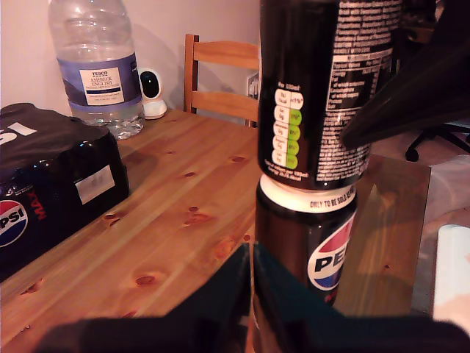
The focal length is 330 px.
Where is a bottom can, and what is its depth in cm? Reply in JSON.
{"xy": [304, 226], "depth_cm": 19.0}
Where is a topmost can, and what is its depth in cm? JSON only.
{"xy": [327, 48], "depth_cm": 14.1}
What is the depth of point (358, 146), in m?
0.161
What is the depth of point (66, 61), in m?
0.639
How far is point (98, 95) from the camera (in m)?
0.667
